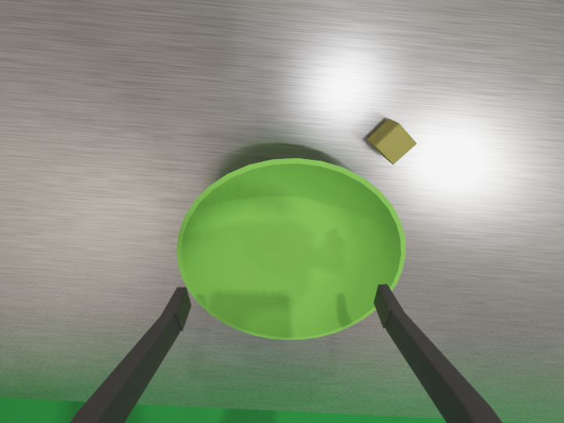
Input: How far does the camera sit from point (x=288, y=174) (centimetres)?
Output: ~16.7 cm
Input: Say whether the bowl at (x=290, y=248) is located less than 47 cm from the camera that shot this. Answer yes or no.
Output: yes
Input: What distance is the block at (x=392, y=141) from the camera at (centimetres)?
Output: ~15.6 cm
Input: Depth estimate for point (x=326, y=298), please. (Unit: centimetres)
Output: ~22.2 cm
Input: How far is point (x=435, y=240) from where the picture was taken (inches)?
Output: ~8.4 in
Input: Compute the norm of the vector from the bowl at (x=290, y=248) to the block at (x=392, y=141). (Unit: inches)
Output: ~4.3 in
